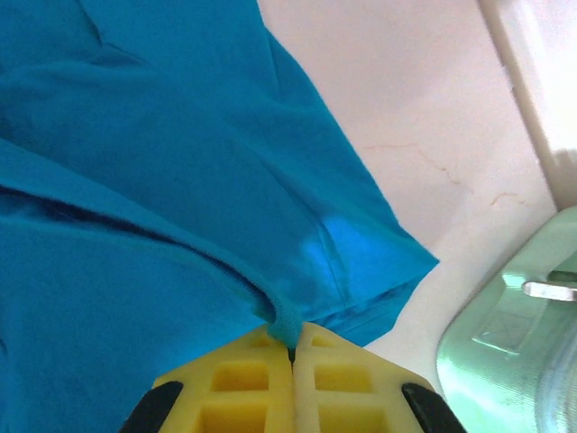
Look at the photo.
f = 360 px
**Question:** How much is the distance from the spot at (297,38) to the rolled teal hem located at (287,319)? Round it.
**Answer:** ~0.21 m.

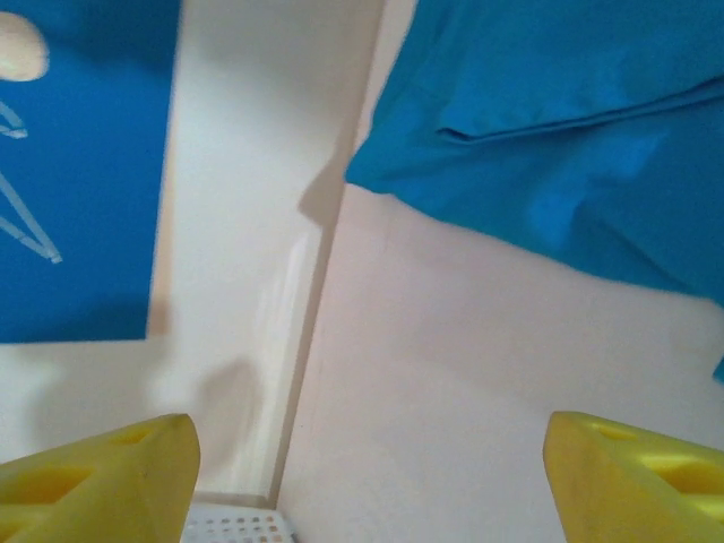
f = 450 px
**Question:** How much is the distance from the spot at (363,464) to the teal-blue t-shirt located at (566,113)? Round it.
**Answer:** ~0.25 m.

